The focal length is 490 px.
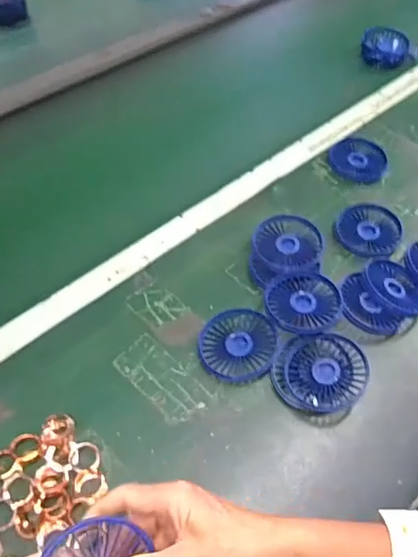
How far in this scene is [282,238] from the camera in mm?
606

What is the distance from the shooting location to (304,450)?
0.478 meters

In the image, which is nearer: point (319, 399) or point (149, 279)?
point (319, 399)

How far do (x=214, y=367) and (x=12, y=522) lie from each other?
232mm

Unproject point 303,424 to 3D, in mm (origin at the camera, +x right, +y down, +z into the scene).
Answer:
(99, 153, 494)

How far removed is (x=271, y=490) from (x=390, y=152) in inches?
20.55

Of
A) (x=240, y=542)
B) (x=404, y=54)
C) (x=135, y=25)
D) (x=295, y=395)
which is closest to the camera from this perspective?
(x=240, y=542)

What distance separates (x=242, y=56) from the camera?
3.212 feet

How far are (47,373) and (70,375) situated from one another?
0.024m

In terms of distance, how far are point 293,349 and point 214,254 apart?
0.163 meters

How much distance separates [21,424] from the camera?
1.620 feet

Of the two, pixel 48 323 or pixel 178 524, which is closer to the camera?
pixel 178 524

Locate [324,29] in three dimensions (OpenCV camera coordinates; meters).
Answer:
(0.246, -0.519, 1.049)

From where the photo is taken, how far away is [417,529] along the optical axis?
36.1cm

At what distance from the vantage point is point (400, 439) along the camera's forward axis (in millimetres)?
484

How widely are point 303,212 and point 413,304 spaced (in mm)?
196

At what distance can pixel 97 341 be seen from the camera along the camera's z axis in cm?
54.9

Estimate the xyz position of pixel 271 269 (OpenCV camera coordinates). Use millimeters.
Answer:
(76, -9, 580)

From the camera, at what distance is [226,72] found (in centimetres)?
94.8

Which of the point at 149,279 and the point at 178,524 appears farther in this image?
the point at 149,279

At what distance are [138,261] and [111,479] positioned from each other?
0.262 meters

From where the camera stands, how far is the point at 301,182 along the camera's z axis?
690 millimetres

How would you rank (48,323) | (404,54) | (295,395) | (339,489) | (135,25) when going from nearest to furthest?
(339,489)
(295,395)
(48,323)
(404,54)
(135,25)
